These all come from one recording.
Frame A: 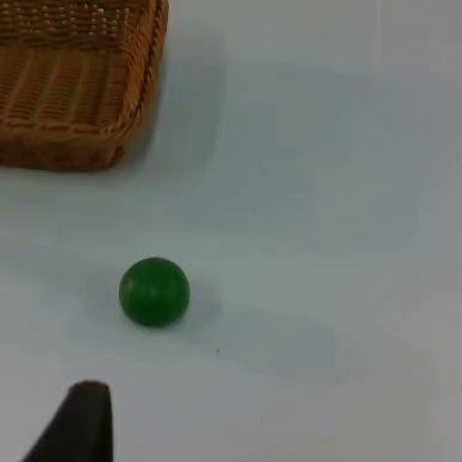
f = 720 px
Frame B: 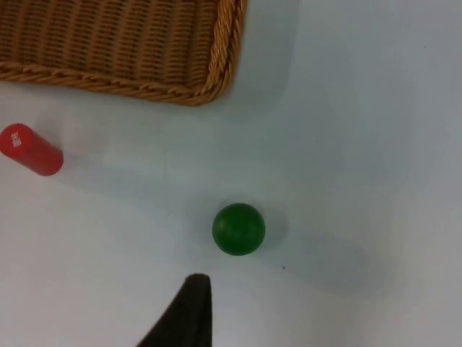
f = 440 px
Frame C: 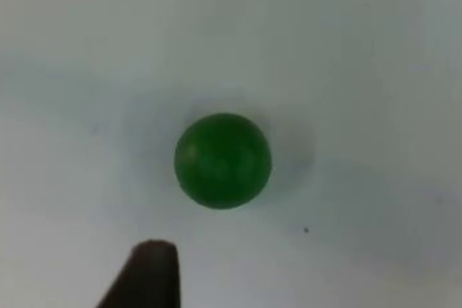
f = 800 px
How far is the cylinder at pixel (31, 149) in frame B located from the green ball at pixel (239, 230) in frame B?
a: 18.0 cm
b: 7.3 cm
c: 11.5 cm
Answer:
a: 18.0 cm
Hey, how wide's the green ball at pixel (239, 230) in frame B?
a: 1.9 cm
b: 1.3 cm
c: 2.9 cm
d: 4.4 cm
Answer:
d: 4.4 cm
